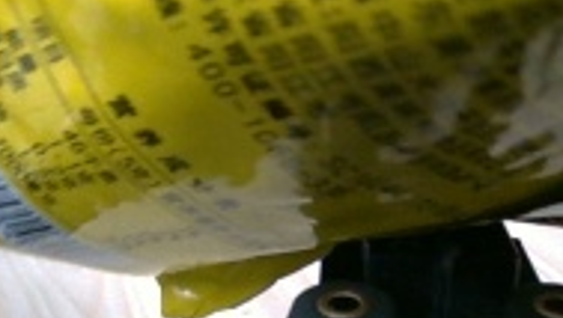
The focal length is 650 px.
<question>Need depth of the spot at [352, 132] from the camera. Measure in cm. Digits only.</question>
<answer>5.3</answer>
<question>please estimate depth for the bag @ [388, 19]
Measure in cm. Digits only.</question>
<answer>5.2</answer>
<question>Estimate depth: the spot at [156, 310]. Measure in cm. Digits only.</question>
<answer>24.5</answer>
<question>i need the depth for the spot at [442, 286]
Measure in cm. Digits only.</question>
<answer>7.6</answer>
